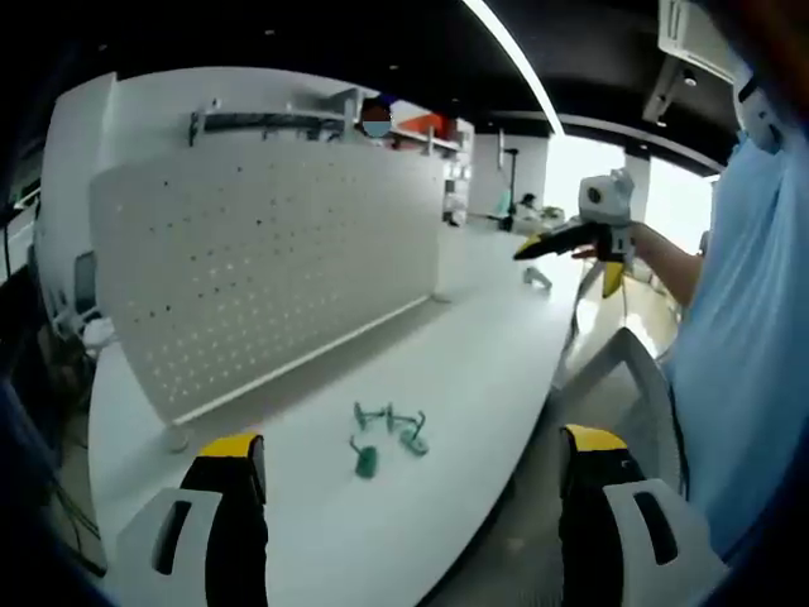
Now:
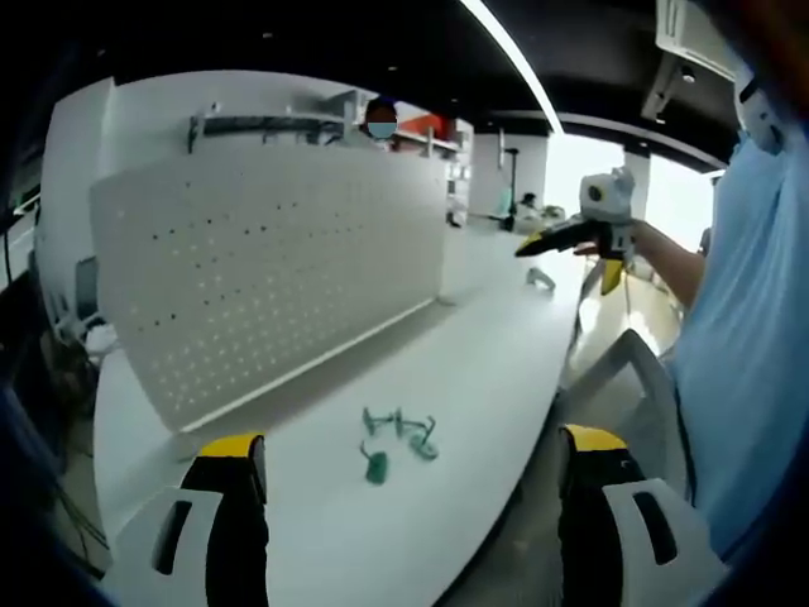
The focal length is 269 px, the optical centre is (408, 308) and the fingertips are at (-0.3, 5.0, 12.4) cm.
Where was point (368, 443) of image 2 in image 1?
[358, 438]
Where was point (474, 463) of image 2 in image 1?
[466, 459]
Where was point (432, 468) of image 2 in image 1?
[423, 464]
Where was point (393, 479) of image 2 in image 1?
[383, 474]
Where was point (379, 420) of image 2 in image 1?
[371, 415]
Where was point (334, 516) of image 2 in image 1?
[323, 511]
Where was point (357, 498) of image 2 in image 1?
[347, 495]
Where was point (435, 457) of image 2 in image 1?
[425, 452]
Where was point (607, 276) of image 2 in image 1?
[608, 280]
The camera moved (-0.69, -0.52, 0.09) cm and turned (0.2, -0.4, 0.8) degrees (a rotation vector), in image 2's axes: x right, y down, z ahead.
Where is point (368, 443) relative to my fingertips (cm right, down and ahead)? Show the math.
In image 1: (358, 438)
Lens distortion: small
Corrected for the turn = (358, 438) rotated by (-0.2, 0.4, -0.8) degrees = (362, 440)
Parallax in x = 362 - 368 = -6 px, too small to triangulate
Estimated depth: about 31.8 cm
Right of the camera: about -5.1 cm
Down from the camera: about 17.6 cm
From the fingertips = (right, down, depth) - fingertips = (-5.1, 17.6, 31.8) - (-0.3, 5.0, 12.4) = (-4.8, 12.6, 19.4) cm
Would closing now pinch that exact spot? no
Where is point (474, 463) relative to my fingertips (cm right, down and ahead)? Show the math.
In image 1: (466, 459)
Lens distortion: too large to triangulate
Estimated depth: about 29.0 cm
Right of the camera: about 8.3 cm
Down from the camera: about 19.4 cm
From the fingertips = (right, down, depth) - fingertips = (8.3, 19.4, 29.0) - (-0.3, 5.0, 12.4) = (8.6, 14.4, 16.6) cm
Would closing now pinch that exact spot? no
